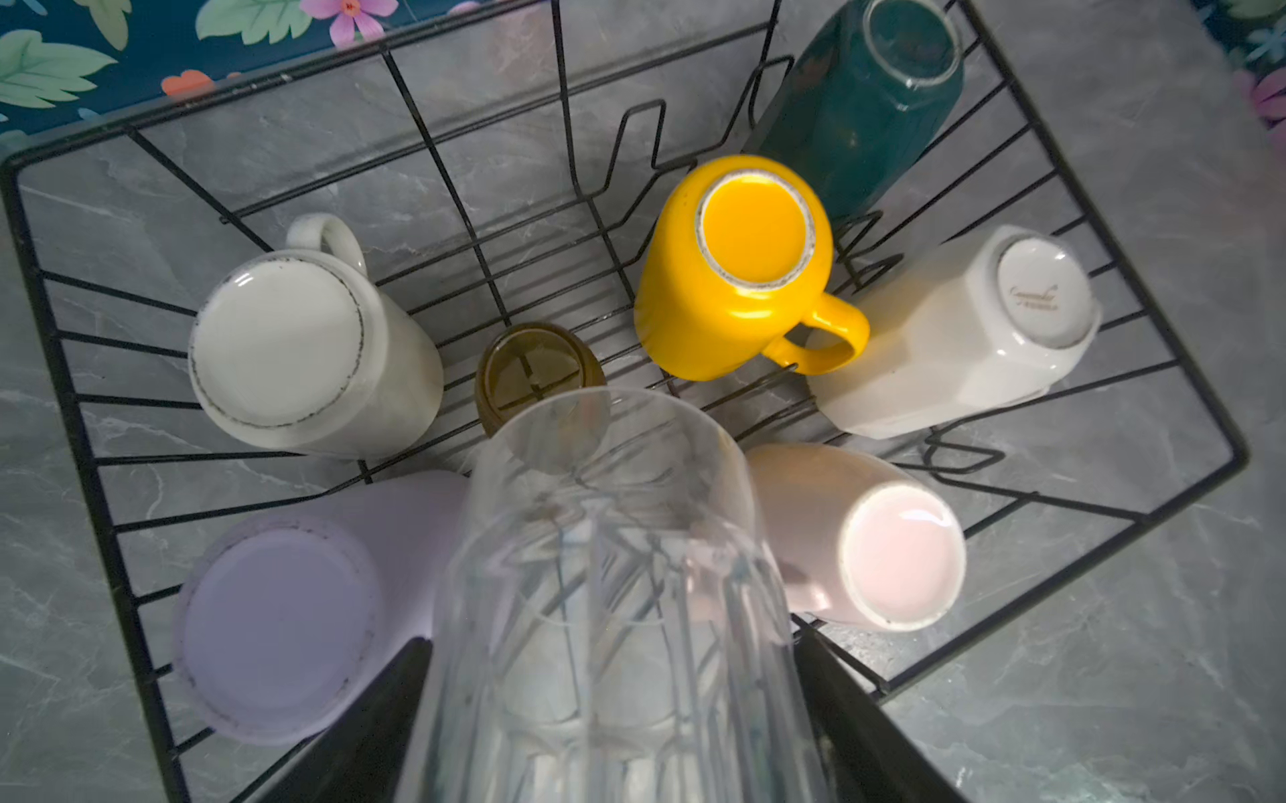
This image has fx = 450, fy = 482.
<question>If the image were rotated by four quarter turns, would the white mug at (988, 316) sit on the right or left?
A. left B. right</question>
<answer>B.</answer>
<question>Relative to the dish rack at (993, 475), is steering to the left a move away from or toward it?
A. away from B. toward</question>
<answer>A.</answer>
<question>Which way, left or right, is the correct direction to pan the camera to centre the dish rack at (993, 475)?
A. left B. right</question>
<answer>B.</answer>
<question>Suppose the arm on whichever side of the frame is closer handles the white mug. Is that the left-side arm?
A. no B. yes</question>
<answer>A.</answer>
